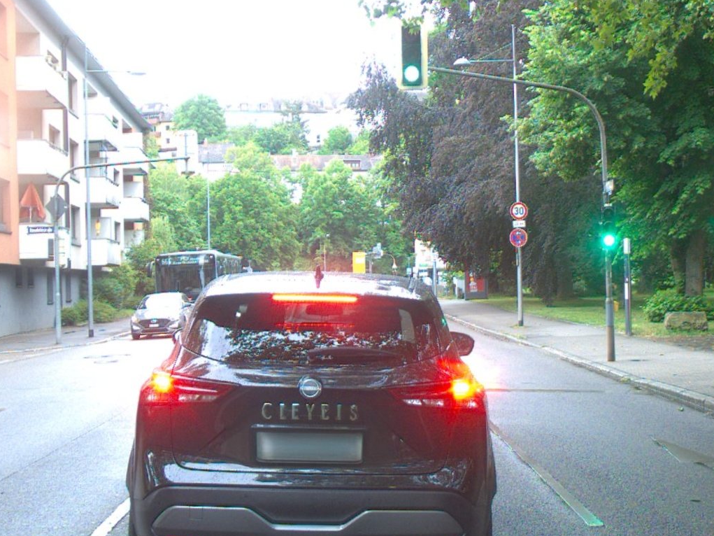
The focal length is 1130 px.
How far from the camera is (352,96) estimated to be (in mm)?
64340

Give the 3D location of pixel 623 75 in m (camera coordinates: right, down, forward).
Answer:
(7.73, -5.32, 32.77)

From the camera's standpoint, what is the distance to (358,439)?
510 cm

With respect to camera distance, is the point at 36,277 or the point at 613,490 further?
the point at 36,277

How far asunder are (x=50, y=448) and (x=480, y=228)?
4757 cm

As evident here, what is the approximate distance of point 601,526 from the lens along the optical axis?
7488mm

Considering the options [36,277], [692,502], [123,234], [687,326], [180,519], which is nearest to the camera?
[180,519]

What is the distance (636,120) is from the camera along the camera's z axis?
109ft

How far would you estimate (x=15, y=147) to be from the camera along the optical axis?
127 ft

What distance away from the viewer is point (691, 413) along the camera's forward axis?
1442 centimetres

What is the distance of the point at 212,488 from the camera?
195 inches

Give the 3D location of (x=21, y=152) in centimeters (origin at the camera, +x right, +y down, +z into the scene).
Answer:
(-1159, -381, 3914)

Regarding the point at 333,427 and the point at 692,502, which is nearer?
the point at 333,427

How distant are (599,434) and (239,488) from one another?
779 centimetres

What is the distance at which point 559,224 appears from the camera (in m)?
52.9

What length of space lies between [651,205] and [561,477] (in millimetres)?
27074

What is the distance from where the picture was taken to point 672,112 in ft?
112

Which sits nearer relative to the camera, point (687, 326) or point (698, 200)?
point (687, 326)

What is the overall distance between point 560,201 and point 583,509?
47.5 meters

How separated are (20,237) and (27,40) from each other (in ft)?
28.0

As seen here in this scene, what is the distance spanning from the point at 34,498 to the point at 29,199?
32575mm

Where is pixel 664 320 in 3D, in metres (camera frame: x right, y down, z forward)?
(9.37, 1.51, 34.26)

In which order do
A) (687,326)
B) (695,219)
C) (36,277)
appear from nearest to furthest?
(687,326), (695,219), (36,277)
